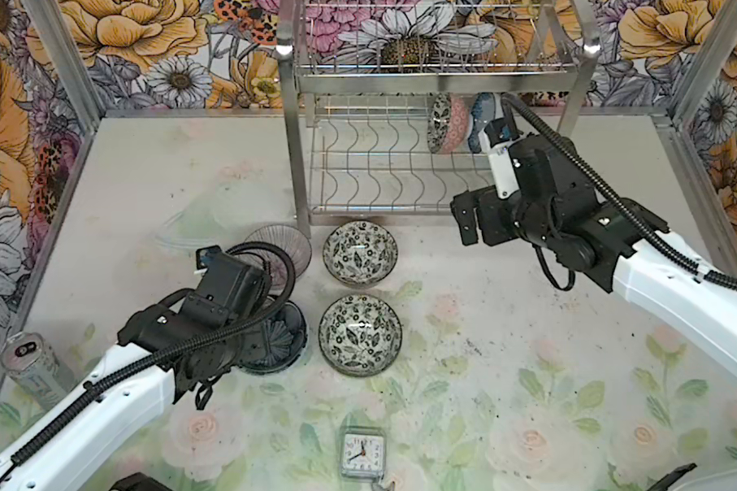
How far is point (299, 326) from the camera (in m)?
0.880
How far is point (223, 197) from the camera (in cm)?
110.9
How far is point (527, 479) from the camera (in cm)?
81.1
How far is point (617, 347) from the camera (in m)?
0.935
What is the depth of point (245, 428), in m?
0.846
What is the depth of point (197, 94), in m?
1.232
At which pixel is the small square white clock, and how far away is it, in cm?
(364, 446), 81.4 cm
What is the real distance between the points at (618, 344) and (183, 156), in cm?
81.7
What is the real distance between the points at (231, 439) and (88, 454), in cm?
38.6
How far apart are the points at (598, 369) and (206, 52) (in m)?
0.856
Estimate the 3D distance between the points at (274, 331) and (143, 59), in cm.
58.7
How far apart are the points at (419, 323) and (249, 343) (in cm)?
30.3
